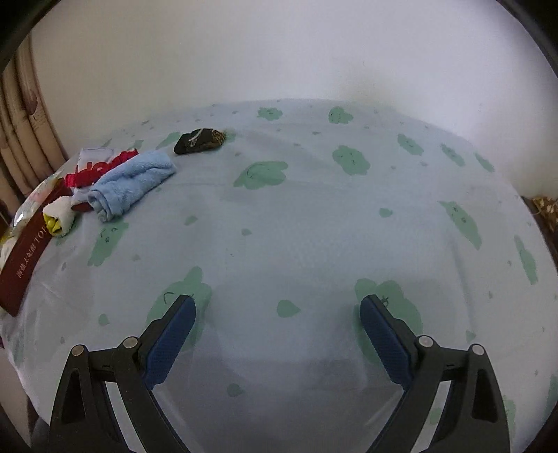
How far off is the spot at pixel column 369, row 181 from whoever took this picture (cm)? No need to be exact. 20 cm
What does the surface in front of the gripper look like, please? Pale, with scattered green patches
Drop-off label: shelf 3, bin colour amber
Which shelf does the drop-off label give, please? Shelf 3
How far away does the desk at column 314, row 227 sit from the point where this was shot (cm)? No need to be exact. 16 cm
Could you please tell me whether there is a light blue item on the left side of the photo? Yes, there is a light blue item on the left.
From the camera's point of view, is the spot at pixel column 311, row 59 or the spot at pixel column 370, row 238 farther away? the spot at pixel column 311, row 59
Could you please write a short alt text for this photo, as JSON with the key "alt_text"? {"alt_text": "A view past two black gripper fingers of a pale surface with green patches, with several small items at the far left."}
